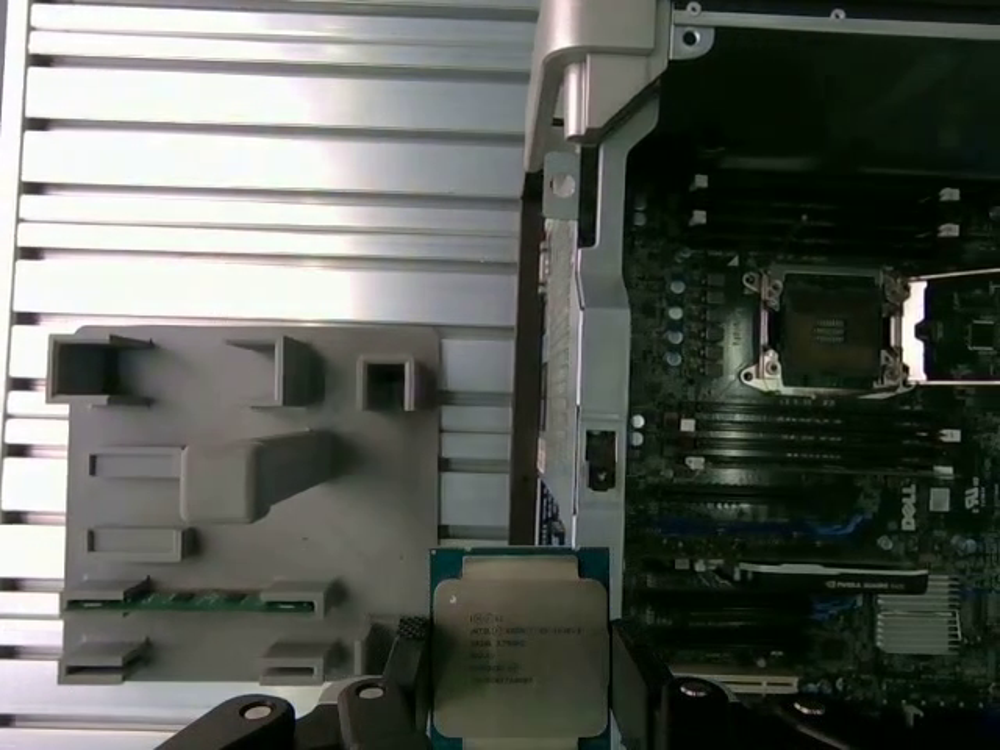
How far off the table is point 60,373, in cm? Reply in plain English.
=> Measured up from the table, point 60,373 is at 4 centimeters.
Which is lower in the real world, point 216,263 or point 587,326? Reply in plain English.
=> The one that's lower is point 216,263.
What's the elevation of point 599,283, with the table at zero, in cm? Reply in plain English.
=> Point 599,283 is 15 centimeters above the table.
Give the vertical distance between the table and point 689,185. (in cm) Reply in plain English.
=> Measured up from the table, point 689,185 is at 2 centimeters.
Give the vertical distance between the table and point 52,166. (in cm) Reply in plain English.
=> Measured up from the table, point 52,166 is at 0 centimeters.
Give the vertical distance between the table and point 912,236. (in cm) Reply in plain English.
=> Measured up from the table, point 912,236 is at 2 centimeters.
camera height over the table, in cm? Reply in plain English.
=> The camera is 37 centimeters above the table.
